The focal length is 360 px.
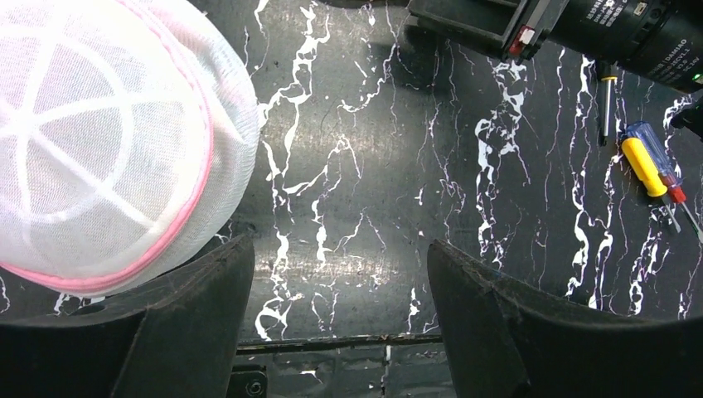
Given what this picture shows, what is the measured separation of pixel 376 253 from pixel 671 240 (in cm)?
42.1

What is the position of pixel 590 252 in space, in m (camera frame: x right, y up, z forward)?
(0.288, -0.059, 0.415)

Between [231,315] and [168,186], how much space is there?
0.283 ft

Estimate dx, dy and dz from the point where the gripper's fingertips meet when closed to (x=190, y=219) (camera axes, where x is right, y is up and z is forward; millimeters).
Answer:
(-79, 9, 39)

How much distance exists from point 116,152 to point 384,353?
27.7 centimetres

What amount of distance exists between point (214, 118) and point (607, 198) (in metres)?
0.45

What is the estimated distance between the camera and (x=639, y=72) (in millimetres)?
248

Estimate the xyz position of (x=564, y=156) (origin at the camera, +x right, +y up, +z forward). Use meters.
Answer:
(0.244, 0.051, 0.395)

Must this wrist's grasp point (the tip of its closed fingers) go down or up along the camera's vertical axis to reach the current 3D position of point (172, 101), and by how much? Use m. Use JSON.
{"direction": "up", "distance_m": 0.068}

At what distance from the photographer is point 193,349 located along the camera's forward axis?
9.1 cm

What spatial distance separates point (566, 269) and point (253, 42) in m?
0.40

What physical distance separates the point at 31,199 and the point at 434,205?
293 mm

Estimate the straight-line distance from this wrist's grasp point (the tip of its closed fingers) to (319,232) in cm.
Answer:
16.0

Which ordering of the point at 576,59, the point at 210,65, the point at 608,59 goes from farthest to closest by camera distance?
the point at 576,59 > the point at 608,59 > the point at 210,65

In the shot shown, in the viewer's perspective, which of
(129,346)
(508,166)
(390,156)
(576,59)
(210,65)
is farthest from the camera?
(576,59)

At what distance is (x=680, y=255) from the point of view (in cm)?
46.9

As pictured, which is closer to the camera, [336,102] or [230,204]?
[230,204]

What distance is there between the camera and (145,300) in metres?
0.08

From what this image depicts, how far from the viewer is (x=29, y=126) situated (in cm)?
16.0

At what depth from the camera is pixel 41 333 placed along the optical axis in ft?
0.15

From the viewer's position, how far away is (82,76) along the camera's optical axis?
165 millimetres

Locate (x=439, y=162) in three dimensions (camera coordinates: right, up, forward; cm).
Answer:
(9.1, 3.9, 34.3)

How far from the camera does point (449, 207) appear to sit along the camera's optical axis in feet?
1.14

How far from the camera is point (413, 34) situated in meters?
0.33

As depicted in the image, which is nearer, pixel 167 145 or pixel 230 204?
pixel 167 145

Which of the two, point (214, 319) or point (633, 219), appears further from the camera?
point (633, 219)

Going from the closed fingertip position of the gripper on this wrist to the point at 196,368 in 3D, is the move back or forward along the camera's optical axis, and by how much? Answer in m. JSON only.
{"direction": "back", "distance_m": 0.058}
